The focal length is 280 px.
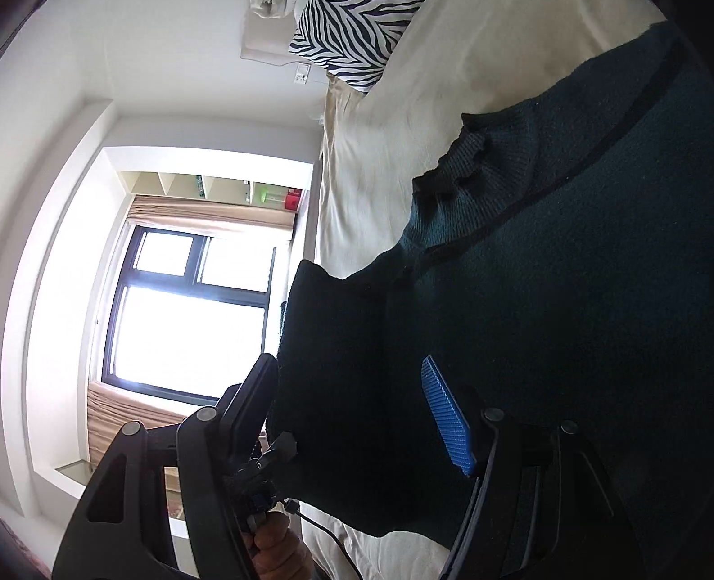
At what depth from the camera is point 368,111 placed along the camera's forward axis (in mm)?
505

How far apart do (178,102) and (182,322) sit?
1877 millimetres

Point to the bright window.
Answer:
[185,312]

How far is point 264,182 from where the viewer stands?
2003mm

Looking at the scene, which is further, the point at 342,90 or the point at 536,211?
the point at 342,90

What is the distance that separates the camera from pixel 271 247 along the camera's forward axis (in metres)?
2.54

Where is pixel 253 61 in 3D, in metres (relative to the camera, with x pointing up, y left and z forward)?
(1.523, 0.682, 1.279)

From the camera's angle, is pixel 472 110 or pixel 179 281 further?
pixel 179 281

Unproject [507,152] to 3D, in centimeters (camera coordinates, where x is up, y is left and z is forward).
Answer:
(9.5, -10.5, 15.5)

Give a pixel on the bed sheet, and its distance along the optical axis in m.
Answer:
(379, 155), 0.411 m

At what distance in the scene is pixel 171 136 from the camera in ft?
5.09

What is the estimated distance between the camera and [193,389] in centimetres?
189.6

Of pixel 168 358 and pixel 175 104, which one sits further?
pixel 168 358

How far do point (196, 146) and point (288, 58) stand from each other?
942 millimetres

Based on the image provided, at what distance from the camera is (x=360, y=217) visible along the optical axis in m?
0.47

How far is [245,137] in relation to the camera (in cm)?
173.7

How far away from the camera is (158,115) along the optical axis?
5.025 ft

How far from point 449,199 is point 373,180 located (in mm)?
237

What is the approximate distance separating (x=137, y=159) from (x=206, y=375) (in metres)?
1.93

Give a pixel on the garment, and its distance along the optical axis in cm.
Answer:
(558, 290), 11.2 cm
